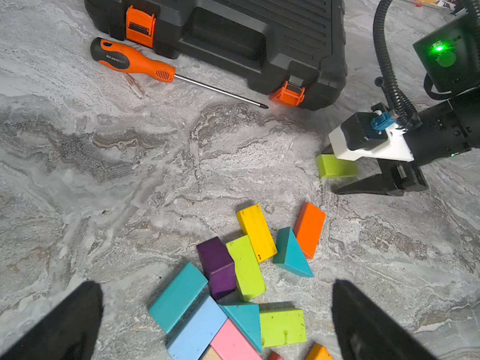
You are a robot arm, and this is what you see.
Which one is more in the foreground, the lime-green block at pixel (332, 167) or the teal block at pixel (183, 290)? The teal block
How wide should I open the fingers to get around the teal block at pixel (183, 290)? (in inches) 1.2 inches
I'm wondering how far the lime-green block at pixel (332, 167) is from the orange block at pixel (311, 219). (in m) 0.086 meters
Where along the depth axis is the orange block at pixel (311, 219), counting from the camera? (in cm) 34.8 centimeters
